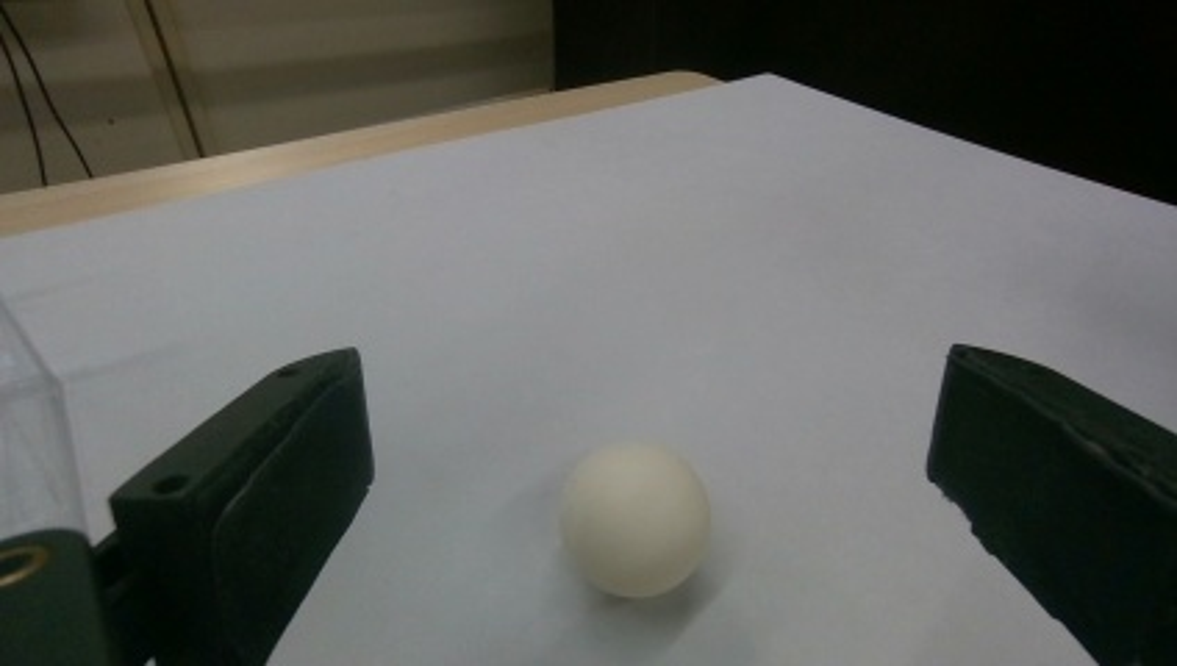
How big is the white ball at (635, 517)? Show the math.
True size ≈ 3.7 cm
Edge pixels: (635, 445), (635, 598)
Apparent size = 598 − 445 = 153 px
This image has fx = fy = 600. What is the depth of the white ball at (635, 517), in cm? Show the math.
Distance from the camera = focal length × true size ÷ apparent size = 600 × 3.7 ÷ 153 = 14.5 cm
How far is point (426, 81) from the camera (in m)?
1.558
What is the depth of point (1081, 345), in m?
0.274
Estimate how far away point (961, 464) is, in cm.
7.5
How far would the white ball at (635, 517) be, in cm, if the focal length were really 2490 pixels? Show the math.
Distance from the camera = focal length × true size ÷ apparent size = 2490 × 3.7 ÷ 153 = 60.2 cm
